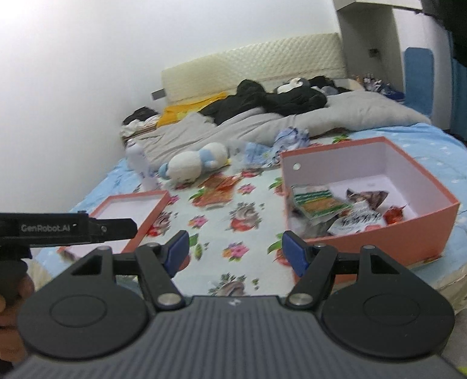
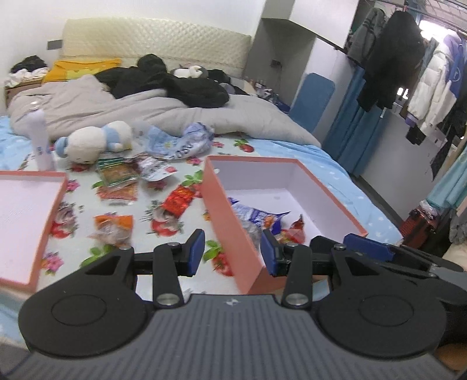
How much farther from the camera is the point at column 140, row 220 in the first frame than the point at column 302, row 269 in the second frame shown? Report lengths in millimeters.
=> 594 mm
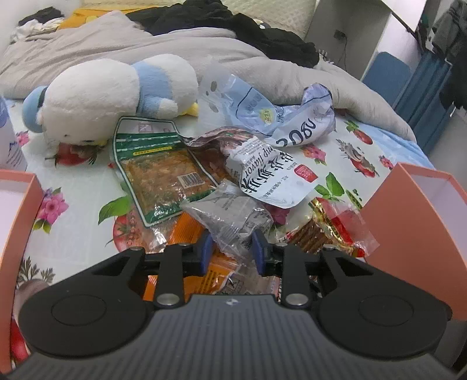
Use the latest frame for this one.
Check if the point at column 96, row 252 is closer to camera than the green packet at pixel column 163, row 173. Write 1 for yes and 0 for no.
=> 1
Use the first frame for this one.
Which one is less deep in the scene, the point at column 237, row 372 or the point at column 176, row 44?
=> The point at column 237, row 372
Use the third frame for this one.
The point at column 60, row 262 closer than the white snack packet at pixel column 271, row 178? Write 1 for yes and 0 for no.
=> 1
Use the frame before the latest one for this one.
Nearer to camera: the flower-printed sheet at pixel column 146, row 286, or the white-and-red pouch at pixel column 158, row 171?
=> The flower-printed sheet
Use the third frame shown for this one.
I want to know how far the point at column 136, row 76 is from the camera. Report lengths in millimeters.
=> 221 mm
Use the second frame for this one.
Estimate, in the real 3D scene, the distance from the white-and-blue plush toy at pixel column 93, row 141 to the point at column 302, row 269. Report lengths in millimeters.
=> 627 mm
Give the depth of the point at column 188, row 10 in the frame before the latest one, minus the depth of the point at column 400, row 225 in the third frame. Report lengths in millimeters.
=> 1333 mm
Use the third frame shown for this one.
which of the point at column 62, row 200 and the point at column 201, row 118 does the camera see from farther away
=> The point at column 201, row 118
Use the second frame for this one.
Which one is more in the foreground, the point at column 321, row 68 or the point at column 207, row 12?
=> The point at column 207, row 12
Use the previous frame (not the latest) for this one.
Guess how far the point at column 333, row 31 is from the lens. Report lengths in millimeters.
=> 1552 mm
